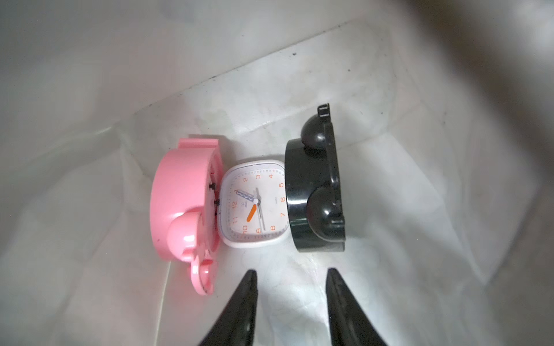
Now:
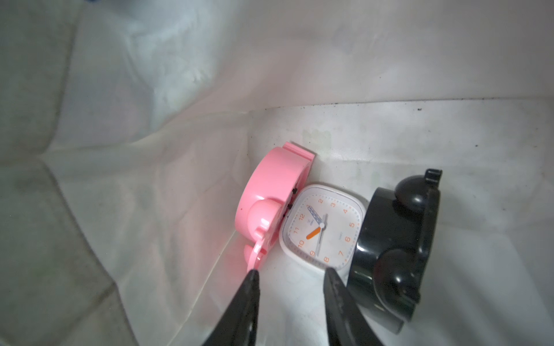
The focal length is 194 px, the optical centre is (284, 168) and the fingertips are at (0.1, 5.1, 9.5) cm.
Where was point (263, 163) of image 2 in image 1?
[160, 176]
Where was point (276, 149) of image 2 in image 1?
[171, 153]
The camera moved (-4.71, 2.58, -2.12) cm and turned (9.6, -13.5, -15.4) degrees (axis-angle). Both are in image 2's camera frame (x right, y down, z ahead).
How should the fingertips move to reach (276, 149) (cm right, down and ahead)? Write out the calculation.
Match in image 1: (171, 153)
Lens distortion: small
Corrected for the turn = (171, 153) rotated by (-9.6, 13.5, 15.4) degrees = (229, 164)
Disparity in x = 229 - 276 = -47 px
Pixels from centre = 229 - 284 = -55 px
Depth = (focal length * move right - pixels from centre * move ahead) / disparity = (194 * (-4.71) - (-55) * (-2.12)) / (-47) = (-913.74 - 116.6) / (-47) = -1030.34 / (-47) = 21.9 cm
Right of the camera = (x - centre x) * depth / focal length = (276 - 284) * 21.9 / 194 = -0.9 cm
Down from the camera = (y - centre y) * depth / focal length = (149 - 168) * 21.9 / 194 = -2.1 cm
Offset = (right, down, depth) - fingertips = (-0.9, -2.1, 21.9) - (0.1, 5.1, 9.5) = (-1.0, -7.2, 12.4) cm
Between the fingers? no
